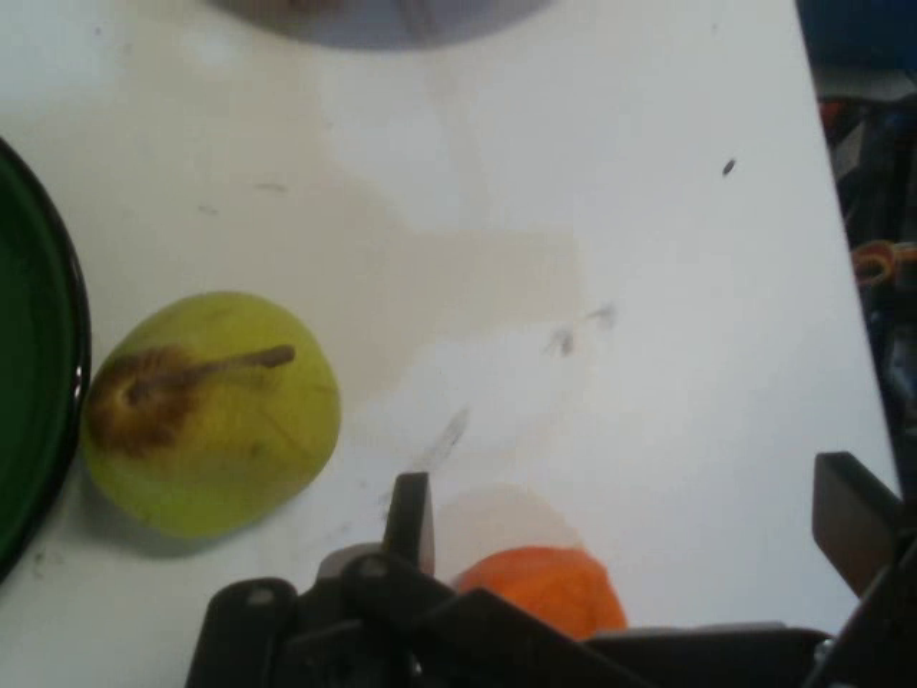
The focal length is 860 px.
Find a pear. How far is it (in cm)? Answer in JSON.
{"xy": [217, 416], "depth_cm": 23.6}
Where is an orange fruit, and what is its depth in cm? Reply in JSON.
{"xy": [552, 588], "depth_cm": 26.6}
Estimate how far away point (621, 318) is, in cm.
34.3
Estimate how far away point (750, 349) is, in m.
0.345
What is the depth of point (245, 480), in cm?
25.5
